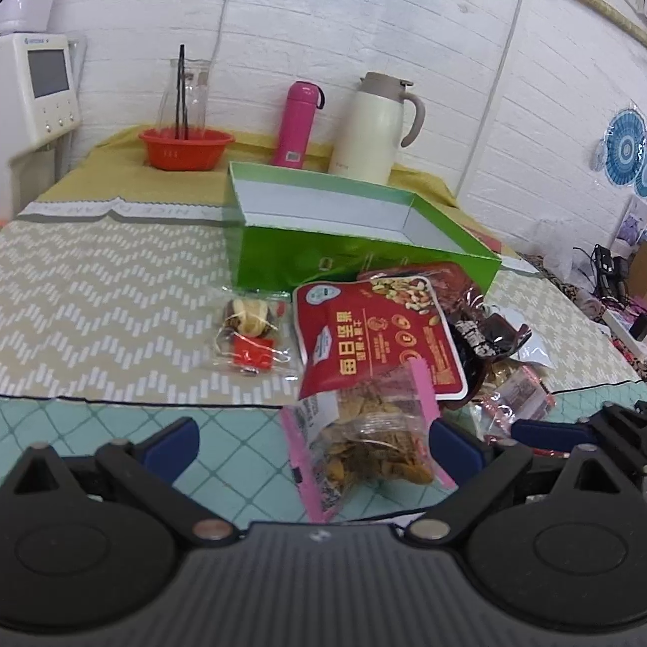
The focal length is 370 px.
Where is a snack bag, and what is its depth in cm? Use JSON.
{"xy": [362, 329], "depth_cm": 25.4}
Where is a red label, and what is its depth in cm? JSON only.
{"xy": [255, 353], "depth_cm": 24.7}
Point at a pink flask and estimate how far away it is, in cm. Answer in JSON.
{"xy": [304, 97], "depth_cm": 62.2}
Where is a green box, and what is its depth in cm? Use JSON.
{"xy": [332, 234], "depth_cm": 29.4}
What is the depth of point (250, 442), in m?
0.203
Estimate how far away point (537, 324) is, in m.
0.431
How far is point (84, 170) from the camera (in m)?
0.504
